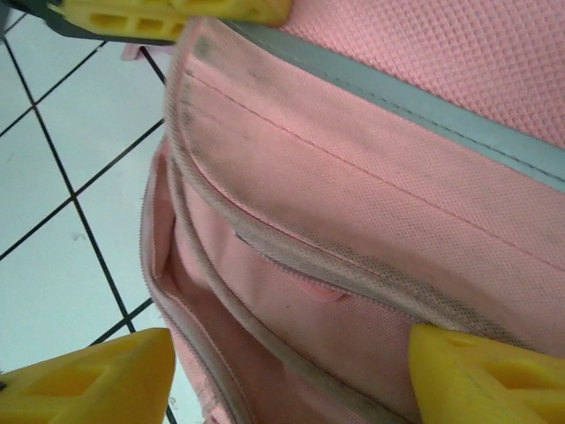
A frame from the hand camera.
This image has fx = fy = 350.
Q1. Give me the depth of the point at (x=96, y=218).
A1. 0.233 metres

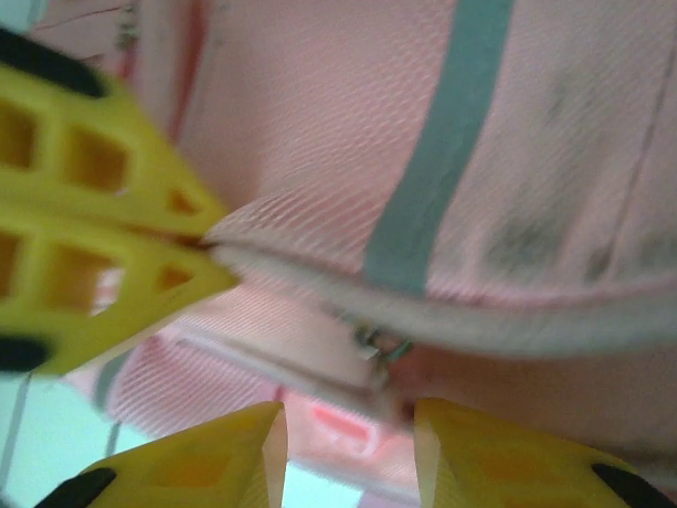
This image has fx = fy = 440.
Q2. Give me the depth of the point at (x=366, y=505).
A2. 0.176 metres

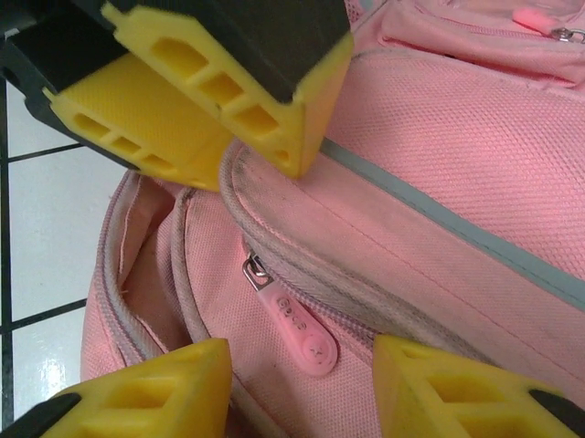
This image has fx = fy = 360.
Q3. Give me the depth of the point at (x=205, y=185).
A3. 0.130 metres

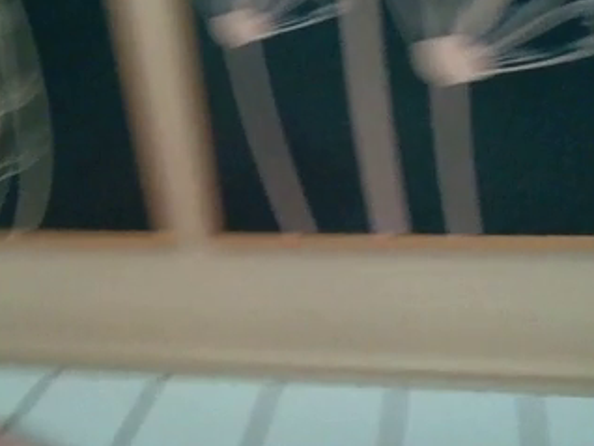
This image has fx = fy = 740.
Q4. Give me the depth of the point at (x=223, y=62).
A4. 0.538 metres

